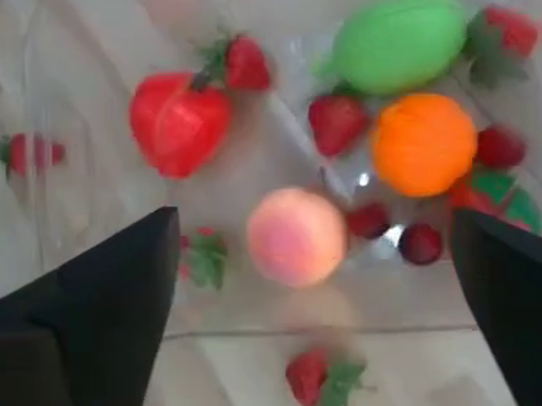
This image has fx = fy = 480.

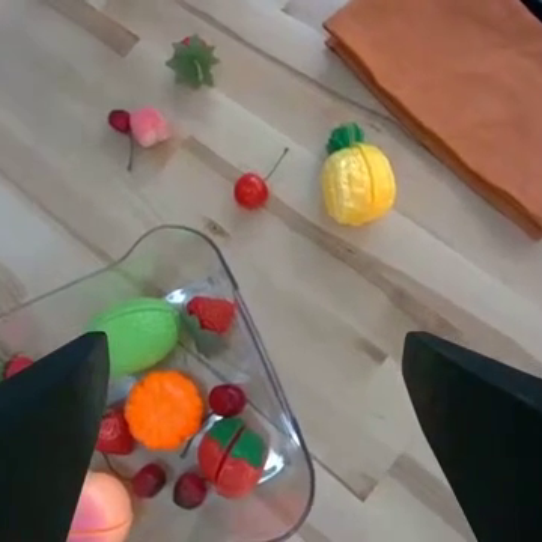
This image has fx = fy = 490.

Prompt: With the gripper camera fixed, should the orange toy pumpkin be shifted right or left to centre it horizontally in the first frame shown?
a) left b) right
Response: a) left

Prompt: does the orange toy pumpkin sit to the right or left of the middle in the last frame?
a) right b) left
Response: b) left

